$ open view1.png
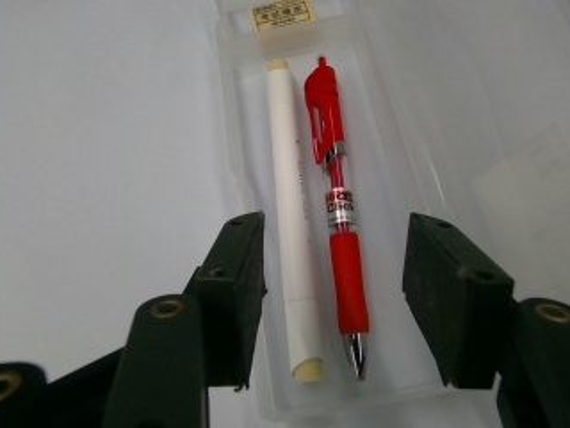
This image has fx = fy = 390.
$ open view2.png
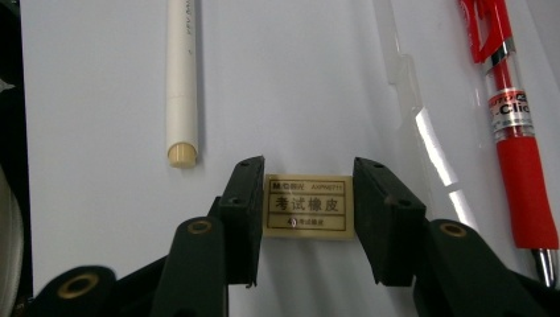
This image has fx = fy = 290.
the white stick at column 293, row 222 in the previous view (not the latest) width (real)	0.5 in
